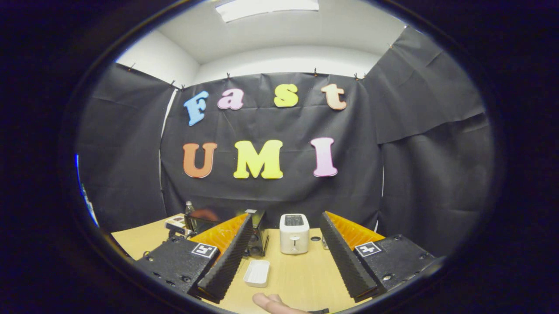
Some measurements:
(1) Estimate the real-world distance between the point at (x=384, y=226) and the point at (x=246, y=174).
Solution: 111.0 cm
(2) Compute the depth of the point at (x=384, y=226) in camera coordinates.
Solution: Looks like 71.3 cm.
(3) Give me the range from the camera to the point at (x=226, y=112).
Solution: 100.7 cm from the camera.
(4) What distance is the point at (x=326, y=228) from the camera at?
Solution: The point at (x=326, y=228) sits about 12.0 cm away.
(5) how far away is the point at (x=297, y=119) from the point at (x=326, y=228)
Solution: Roughly 96.2 cm.
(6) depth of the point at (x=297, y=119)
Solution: It's 98.5 cm away.
